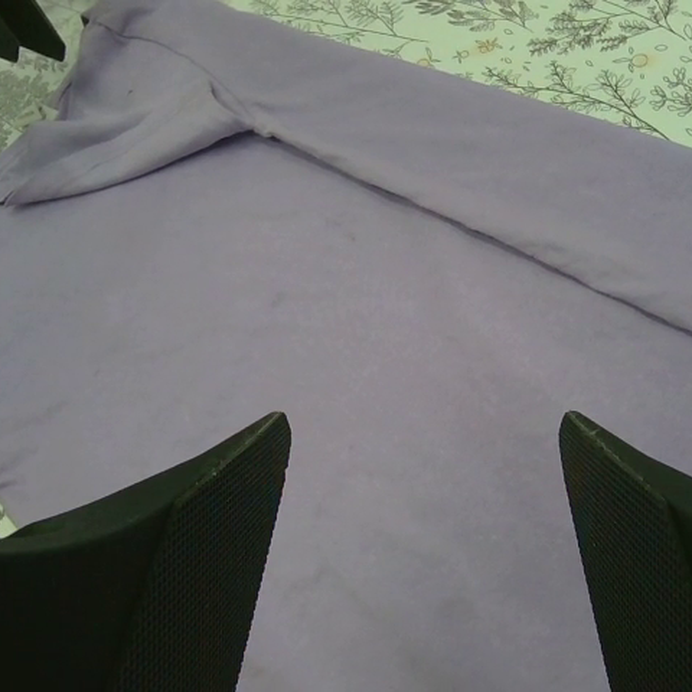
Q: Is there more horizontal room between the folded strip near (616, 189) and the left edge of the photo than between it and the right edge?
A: yes
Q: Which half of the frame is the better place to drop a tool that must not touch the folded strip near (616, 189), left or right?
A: left
